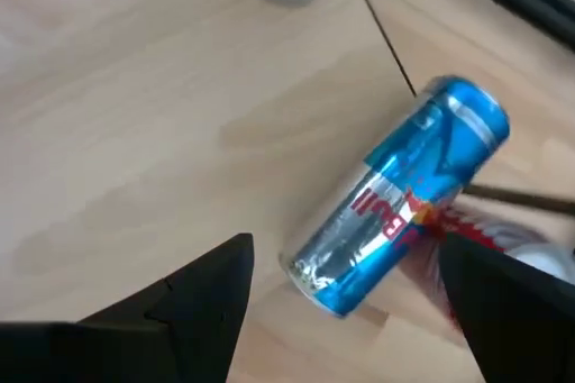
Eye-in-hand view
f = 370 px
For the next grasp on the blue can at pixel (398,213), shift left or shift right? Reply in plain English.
To reach the blue can at pixel (398,213), the hand has to go right.
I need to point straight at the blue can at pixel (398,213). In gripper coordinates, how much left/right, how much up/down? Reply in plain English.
The sideways and vertical offset from the gripper's axis to the blue can at pixel (398,213) is 1.2 inches to the right and 0.9 inches down.
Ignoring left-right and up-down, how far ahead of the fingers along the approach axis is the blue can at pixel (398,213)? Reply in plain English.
The along-axis distance from the fingertips to the blue can at pixel (398,213) works out to 2.8 inches.
